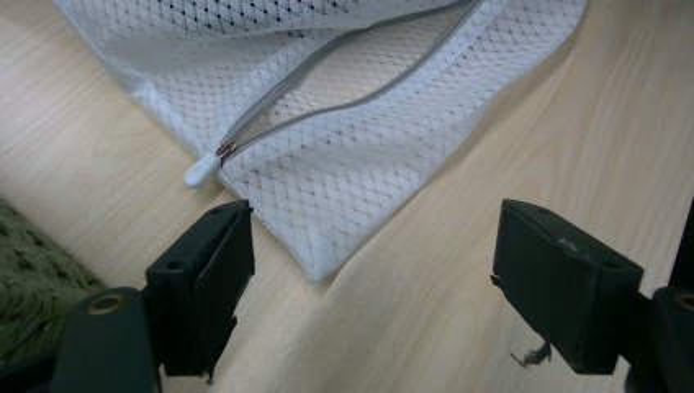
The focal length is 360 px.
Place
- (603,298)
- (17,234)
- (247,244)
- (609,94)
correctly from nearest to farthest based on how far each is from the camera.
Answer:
(603,298) → (247,244) → (17,234) → (609,94)

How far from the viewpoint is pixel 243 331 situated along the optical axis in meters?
0.145

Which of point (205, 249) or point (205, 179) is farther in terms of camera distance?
point (205, 179)

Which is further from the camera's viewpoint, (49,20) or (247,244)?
(49,20)

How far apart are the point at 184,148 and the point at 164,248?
0.054 meters

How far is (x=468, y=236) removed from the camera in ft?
0.519

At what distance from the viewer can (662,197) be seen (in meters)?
0.162

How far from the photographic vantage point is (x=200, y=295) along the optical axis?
6.9 cm

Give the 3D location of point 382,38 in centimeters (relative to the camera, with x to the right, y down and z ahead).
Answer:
(2.1, -9.5, 21.3)

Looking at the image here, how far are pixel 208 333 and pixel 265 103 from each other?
142 millimetres

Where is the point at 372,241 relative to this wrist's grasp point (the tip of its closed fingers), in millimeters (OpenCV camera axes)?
(2, 13, 46)

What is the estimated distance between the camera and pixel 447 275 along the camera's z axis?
15.1 cm

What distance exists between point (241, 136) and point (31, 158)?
0.115m

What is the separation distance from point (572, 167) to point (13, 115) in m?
0.300

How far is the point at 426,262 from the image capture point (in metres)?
0.154

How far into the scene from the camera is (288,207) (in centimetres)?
15.9

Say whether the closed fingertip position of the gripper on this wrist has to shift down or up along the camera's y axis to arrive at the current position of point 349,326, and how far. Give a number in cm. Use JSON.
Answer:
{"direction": "down", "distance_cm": 4.5}

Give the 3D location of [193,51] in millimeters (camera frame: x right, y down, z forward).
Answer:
(-89, -85, 206)

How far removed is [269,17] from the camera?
199 millimetres

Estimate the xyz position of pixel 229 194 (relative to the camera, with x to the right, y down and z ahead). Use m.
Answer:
(-0.057, -0.001, 0.173)

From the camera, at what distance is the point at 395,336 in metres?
0.141

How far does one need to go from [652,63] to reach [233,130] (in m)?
0.233

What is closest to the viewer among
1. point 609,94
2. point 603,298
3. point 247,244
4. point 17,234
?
point 603,298

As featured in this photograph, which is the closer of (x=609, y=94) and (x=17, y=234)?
(x=17, y=234)

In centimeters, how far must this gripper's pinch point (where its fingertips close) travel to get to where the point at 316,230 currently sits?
4.6

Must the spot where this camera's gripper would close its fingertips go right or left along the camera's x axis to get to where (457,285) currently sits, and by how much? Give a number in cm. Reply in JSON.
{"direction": "right", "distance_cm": 3.7}

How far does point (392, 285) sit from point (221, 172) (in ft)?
0.311
